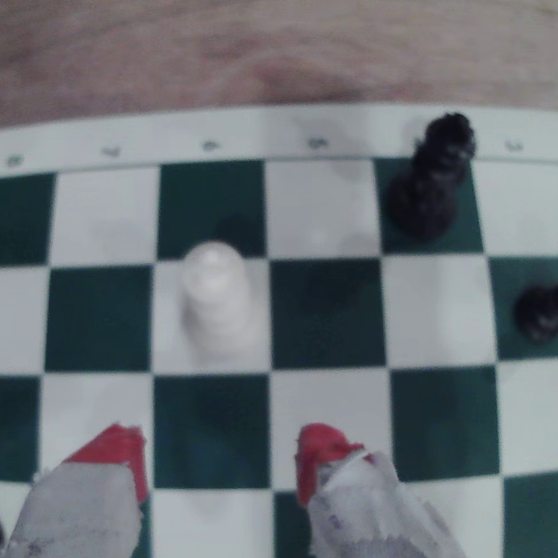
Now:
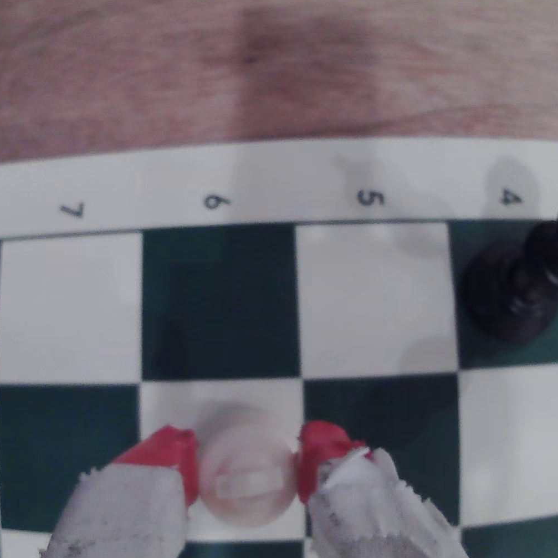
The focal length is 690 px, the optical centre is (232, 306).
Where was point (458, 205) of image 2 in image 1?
[381, 148]
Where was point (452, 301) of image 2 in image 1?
[377, 211]
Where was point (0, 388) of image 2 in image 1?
[52, 271]
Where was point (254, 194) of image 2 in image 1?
[237, 141]
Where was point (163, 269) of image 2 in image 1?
[174, 189]
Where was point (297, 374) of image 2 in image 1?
[265, 255]
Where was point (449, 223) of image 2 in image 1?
[373, 160]
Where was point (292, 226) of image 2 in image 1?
[263, 162]
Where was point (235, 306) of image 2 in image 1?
[223, 212]
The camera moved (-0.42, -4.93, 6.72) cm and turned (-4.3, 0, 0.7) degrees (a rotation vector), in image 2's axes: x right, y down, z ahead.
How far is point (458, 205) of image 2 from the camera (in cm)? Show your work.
Same point in image 1: (381, 148)
Lens distortion: too large to triangulate
Depth ≈ 16.3 cm
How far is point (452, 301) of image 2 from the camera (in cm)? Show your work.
Same point in image 1: (377, 211)
Lens distortion: too large to triangulate
Depth ≈ 15.9 cm
